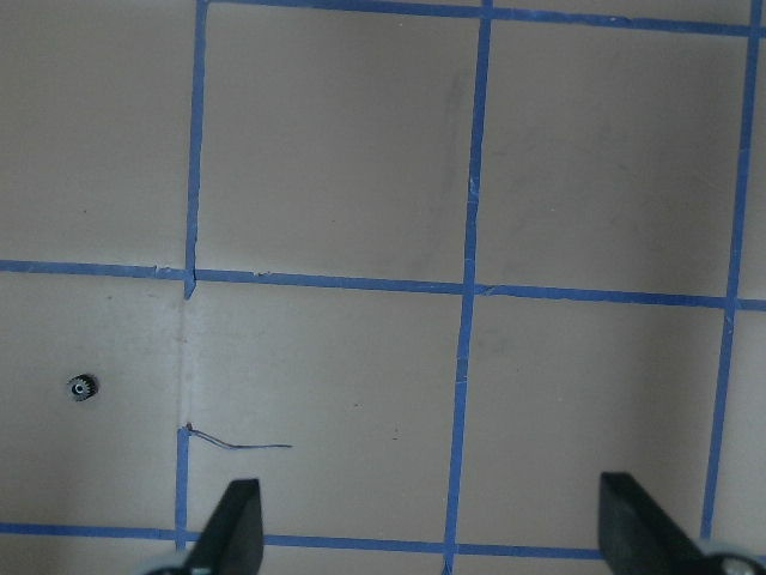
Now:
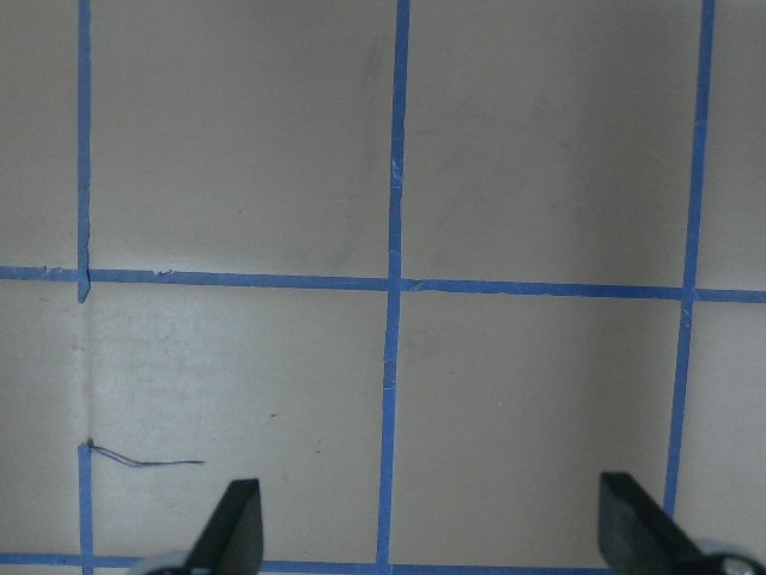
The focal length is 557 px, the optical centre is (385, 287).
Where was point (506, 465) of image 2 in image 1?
[564, 455]
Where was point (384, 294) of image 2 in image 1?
[459, 297]
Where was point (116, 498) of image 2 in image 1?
[210, 478]
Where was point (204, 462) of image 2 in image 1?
[292, 447]
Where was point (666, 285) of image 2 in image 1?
[711, 295]
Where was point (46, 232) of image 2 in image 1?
[157, 236]
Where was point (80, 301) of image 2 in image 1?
[186, 298]
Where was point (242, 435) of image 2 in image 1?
[327, 422]
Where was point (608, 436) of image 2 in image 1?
[657, 430]
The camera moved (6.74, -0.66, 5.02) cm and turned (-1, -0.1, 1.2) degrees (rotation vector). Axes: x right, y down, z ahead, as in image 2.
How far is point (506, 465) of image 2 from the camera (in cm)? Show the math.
In image 1: (564, 455)
Lens distortion: small
Corrected for the turn = (564, 455) rotated by (1, 0.1, -1.2) degrees = (568, 441)
Disparity in x = 568 - 506 = 62 px
Pixels from centre = 568 - 385 = 183 px
Depth = (focal length · move right - pixels from centre · move ahead) / disparity = (557 · 6.74 - 183 · 5.02) / 62 = (3754.18 - 918.66) / 62 = 2835.52 / 62 = 45.7 cm
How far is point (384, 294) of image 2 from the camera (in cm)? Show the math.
In image 1: (459, 297)
Lens distortion: small
Corrected for the turn = (459, 297) rotated by (1, 0.1, -1.2) degrees = (460, 286)
Disparity in x = 460 - 384 = 76 px
Pixels from centre = 460 - 385 = 75 px
Depth = (focal length · move right - pixels from centre · move ahead) / disparity = (557 · 6.74 - 75 · 5.02) / 76 = (3754.18 - 376.5) / 76 = 3377.68 / 76 = 44.4 cm
